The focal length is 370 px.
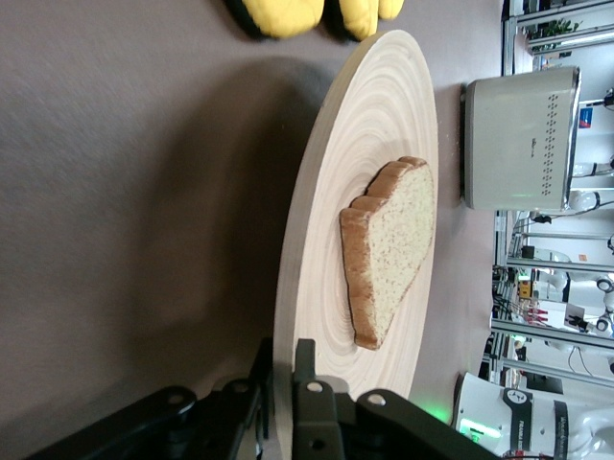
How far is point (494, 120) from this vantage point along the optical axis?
65.3cm

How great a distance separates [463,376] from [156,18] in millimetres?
991

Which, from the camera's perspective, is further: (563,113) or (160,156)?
(563,113)

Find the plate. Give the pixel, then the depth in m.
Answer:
(374,144), 0.250 m

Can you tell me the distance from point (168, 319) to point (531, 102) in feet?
2.222

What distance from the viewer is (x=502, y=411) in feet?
2.575

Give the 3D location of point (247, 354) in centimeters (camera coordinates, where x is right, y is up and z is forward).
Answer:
(-3.4, -6.6, 20.5)

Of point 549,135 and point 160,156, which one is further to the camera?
point 549,135

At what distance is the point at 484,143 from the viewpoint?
67.2cm

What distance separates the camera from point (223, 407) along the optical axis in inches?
4.17

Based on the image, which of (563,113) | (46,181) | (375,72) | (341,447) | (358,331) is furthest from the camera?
(563,113)

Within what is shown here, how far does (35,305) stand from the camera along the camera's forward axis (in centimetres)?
11.5

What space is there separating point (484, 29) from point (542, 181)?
483 mm

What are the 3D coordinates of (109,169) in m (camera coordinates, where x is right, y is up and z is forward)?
(-0.072, 0.023, 0.133)

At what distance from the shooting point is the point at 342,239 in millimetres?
234

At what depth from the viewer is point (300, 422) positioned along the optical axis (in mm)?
95

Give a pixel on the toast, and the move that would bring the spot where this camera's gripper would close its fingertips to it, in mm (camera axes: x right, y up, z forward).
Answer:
(389, 249), offset (65, 52, 93)

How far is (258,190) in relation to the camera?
20.4 cm

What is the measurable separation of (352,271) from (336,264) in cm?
1.4
